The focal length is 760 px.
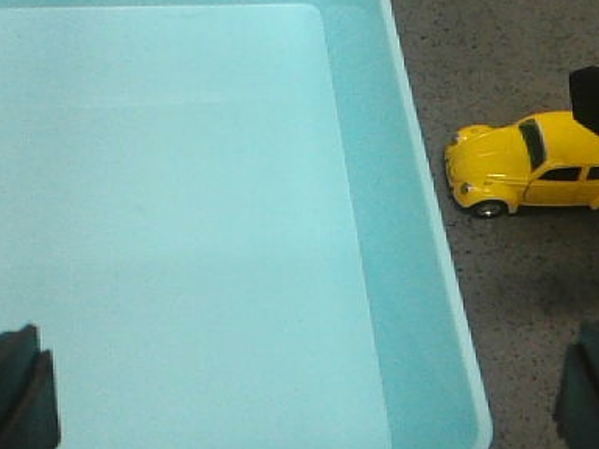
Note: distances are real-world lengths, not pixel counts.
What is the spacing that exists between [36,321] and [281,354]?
0.358ft

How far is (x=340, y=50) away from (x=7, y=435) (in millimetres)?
340

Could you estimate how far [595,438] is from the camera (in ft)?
0.310

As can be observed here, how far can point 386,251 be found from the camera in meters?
0.326

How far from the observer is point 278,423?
1.063ft

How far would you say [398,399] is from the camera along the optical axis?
313mm

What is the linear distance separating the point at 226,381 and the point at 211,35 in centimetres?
21.1

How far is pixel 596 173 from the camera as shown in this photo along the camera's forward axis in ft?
1.214

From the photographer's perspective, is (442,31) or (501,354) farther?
(442,31)

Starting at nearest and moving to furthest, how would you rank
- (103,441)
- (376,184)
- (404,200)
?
1. (404,200)
2. (103,441)
3. (376,184)

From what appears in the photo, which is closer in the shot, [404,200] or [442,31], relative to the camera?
[404,200]

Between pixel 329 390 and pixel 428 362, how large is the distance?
72 millimetres

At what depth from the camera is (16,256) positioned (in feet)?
1.180

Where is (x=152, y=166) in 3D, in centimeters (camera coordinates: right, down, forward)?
(-7.5, -3.0, 39.1)

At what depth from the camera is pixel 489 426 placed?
22.8 centimetres

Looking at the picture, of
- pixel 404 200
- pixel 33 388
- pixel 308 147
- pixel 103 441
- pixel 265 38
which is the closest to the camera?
pixel 33 388

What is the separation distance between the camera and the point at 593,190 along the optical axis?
14.86 inches

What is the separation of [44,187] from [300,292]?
13.8 cm

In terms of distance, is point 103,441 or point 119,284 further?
point 119,284

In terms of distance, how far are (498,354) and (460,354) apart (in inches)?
4.61

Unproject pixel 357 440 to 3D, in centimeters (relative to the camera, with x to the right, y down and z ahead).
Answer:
(2.4, 9.0, 32.3)

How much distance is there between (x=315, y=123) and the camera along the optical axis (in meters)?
0.413

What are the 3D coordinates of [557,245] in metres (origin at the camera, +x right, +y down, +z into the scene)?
(0.129, 0.010, 0.383)
